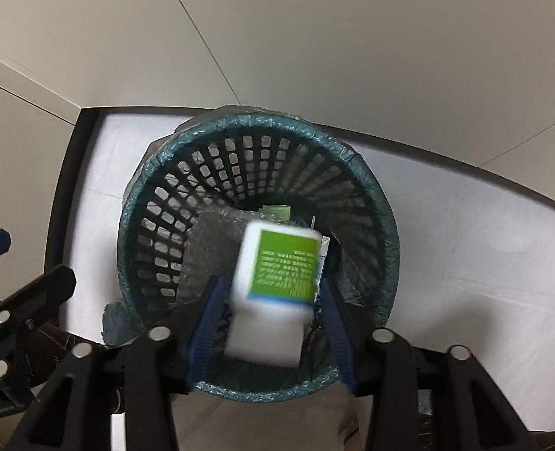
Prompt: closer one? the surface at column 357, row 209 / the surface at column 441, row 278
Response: surface at column 357, row 209

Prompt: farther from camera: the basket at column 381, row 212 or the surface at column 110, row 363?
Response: basket at column 381, row 212

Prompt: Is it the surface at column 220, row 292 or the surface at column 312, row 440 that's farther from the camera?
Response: surface at column 312, row 440

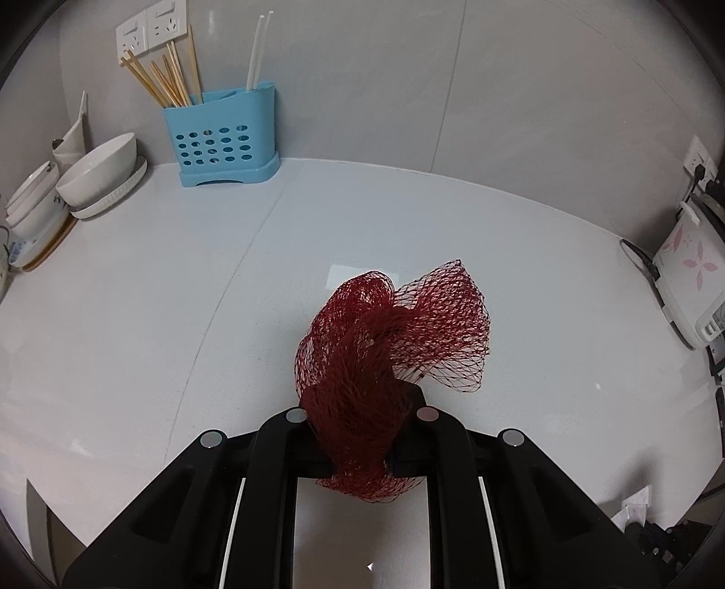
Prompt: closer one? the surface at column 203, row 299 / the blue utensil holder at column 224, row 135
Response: surface at column 203, row 299

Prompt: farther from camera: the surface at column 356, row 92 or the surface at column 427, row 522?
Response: surface at column 356, row 92

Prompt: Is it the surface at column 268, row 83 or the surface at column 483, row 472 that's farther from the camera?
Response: surface at column 268, row 83

